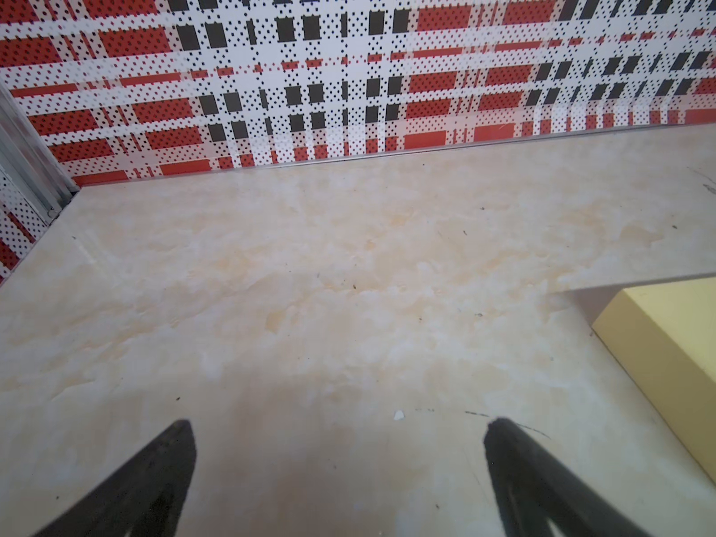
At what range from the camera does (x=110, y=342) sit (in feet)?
0.724

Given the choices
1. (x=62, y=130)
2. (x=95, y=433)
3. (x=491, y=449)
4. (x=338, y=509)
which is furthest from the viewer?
(x=62, y=130)

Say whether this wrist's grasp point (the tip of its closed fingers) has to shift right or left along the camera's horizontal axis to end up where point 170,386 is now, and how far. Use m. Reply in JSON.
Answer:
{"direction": "left", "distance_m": 0.121}

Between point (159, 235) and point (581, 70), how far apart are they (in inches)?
24.16

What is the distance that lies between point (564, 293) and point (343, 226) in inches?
7.98

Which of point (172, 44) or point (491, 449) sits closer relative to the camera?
point (491, 449)

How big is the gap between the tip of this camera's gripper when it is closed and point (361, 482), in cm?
9.4

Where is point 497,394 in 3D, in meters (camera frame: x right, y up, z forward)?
(0.089, -0.076, 0.201)

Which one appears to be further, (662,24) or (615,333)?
(662,24)

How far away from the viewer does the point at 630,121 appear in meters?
0.529

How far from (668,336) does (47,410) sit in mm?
386

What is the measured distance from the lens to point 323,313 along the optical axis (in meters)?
0.241

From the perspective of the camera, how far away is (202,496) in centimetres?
16.0

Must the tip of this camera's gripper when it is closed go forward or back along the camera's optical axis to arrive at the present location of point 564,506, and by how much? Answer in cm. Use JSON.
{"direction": "back", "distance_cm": 2.7}

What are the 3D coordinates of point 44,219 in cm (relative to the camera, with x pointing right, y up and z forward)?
(-41.0, 5.9, 37.0)

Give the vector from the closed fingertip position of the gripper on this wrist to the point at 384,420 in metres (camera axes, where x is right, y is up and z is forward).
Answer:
(0.022, -0.038, 0.094)

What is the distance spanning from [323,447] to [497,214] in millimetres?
273

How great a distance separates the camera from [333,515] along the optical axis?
15.7 cm

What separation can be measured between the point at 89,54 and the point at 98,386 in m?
0.343

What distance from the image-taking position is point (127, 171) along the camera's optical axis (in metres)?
0.406

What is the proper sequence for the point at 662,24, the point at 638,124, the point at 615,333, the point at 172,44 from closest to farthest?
1. the point at 615,333
2. the point at 172,44
3. the point at 662,24
4. the point at 638,124

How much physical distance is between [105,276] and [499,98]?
55.0 centimetres

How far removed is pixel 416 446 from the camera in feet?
0.588

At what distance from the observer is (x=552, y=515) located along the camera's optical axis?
0.070m

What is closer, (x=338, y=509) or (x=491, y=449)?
(x=491, y=449)

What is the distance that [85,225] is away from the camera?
1.031ft

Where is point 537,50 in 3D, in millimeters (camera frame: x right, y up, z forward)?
(248, 285, 433)
